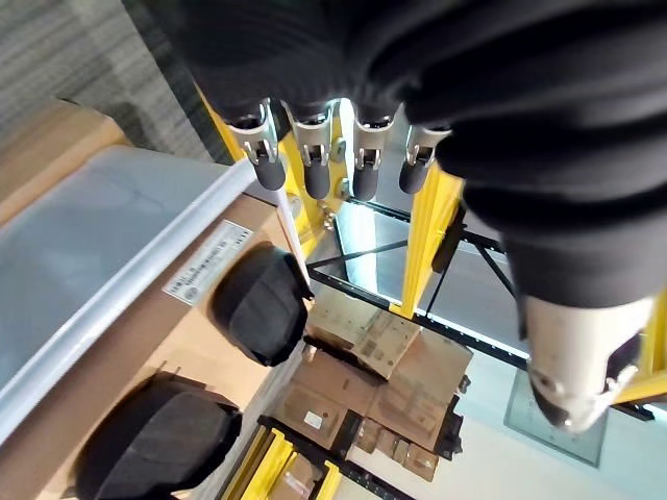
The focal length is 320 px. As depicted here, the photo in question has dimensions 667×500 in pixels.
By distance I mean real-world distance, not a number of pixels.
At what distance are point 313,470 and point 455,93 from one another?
75.06 inches

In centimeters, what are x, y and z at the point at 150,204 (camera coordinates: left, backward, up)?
(23.9, -40.9, 8.4)

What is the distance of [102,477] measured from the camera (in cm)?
28.1

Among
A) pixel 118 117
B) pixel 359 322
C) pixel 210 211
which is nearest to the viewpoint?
pixel 210 211

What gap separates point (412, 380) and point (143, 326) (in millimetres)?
1356

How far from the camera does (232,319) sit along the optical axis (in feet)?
1.202

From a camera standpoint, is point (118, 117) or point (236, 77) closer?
point (236, 77)

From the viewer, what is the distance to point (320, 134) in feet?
0.455

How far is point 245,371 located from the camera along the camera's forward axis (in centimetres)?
49.3

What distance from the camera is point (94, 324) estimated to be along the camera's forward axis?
12.10 inches

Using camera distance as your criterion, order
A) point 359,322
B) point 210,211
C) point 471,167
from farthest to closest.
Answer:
point 359,322 → point 210,211 → point 471,167

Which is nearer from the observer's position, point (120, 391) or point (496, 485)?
point (120, 391)

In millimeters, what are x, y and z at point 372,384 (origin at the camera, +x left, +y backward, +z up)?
(-185, -1860, -656)

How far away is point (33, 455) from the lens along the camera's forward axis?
277mm

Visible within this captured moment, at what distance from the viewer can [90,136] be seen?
19.11 inches

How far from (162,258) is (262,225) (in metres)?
0.116

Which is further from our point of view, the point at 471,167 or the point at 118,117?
the point at 118,117

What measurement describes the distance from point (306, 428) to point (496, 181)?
1.963 meters

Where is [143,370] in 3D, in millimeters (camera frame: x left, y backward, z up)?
(189, -313, -96)

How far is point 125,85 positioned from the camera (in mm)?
679

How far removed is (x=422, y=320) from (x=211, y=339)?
83.6cm

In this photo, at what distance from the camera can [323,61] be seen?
0.210ft

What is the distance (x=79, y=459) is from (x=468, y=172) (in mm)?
392
